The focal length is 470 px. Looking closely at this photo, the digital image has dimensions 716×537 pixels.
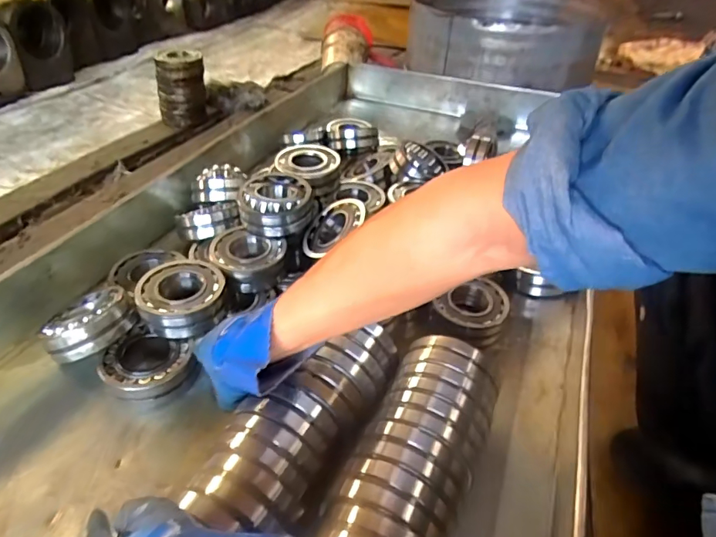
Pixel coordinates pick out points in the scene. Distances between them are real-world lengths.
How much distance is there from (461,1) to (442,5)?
12.0 cm

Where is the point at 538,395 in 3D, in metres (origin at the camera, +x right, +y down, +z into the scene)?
(0.238, 0.168, 0.621)

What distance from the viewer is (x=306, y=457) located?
0.444 meters

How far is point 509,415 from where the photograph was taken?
60.0 cm

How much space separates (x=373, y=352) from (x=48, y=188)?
88.9cm

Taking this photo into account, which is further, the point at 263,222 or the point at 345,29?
the point at 345,29

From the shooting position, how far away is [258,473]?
1.337 ft

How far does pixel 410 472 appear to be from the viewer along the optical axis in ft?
1.361

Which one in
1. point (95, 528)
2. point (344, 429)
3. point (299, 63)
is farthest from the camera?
point (299, 63)

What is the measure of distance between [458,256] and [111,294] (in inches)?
21.00

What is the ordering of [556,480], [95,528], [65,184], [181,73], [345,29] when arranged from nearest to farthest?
[95,528], [556,480], [65,184], [181,73], [345,29]

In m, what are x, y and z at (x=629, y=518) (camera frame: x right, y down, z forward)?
(0.366, 0.336, 0.632)

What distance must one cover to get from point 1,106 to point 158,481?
1771mm

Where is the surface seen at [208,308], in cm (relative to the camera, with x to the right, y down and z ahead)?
(-20.1, 5.3, 63.1)

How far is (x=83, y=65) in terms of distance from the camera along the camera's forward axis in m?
2.147

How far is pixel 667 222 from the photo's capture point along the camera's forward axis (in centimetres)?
23.4

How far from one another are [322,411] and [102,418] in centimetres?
28.7

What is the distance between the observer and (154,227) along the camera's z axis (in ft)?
2.918

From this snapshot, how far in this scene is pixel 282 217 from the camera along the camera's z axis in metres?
0.731

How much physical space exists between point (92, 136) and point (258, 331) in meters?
1.473

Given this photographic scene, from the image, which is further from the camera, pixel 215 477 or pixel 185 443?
pixel 185 443

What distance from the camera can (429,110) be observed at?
4.756 feet

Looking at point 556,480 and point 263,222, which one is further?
point 263,222
